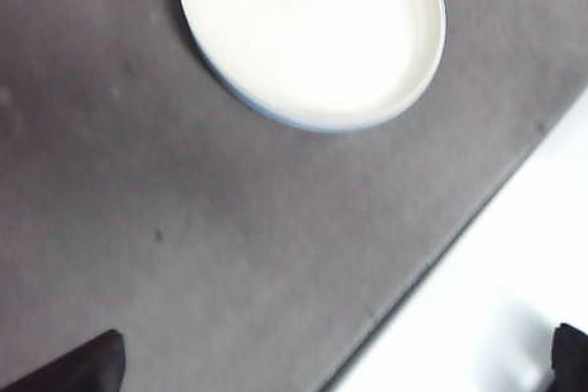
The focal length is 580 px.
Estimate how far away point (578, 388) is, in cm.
10.8
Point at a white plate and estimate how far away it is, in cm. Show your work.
Location: (311, 8)
Edges: (184, 14), (444, 14)
Size in the image = 444 - 184 = 260 px
Real size ≈ 19.7 cm
Depth = focal length × real size / size in the image = 580 × 19.7 / 260 = 43.9 cm
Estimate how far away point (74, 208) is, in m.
0.381
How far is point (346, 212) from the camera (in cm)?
43.1
